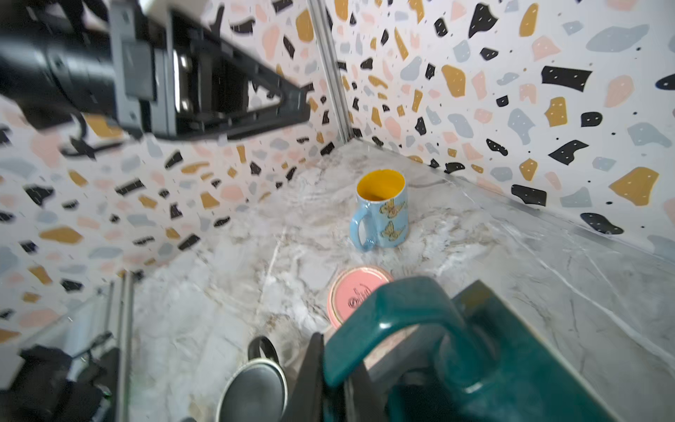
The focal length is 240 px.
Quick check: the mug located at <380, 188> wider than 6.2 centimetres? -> yes
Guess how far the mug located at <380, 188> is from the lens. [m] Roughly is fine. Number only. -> 0.45
